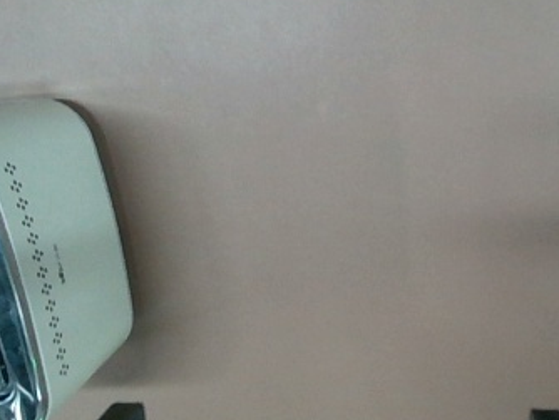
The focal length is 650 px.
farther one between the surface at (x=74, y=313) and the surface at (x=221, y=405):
The surface at (x=221, y=405).
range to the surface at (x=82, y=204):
58 centimetres.
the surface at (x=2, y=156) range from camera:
49 centimetres.
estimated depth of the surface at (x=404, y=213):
59 centimetres.
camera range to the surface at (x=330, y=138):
59 centimetres.
